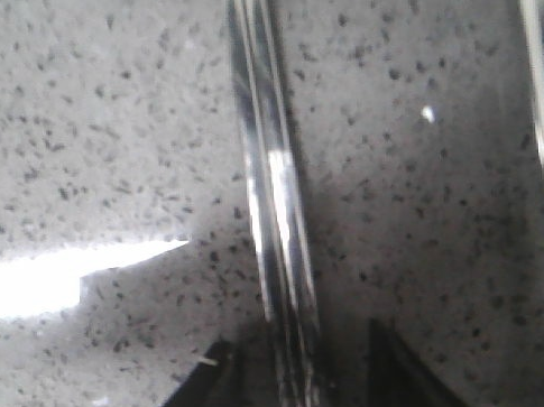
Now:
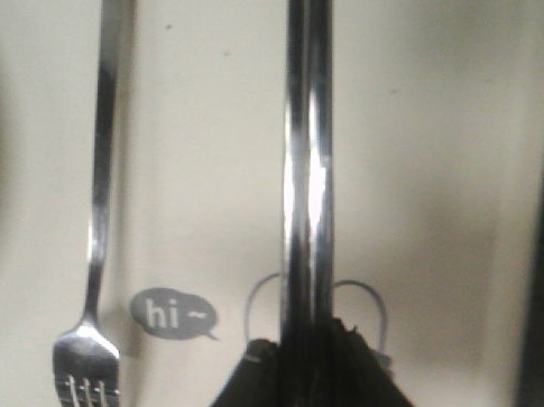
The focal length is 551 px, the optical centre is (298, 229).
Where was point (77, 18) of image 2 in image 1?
out of view
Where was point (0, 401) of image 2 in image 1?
out of view
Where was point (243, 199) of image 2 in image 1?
out of view
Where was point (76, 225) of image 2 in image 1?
out of view
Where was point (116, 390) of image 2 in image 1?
out of view
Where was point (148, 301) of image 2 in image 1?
out of view
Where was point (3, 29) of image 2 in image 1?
out of view
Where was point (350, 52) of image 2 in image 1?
out of view
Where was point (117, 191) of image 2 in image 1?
out of view
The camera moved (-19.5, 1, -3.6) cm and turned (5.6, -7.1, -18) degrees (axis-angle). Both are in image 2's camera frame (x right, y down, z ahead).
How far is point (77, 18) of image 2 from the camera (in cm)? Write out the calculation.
Same point in image 1: out of view, so can't triangulate
Depth by eye ≈ 18.9 cm
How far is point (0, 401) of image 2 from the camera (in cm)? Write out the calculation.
Same point in image 1: out of view, so can't triangulate
Depth by eye ≈ 20.9 cm
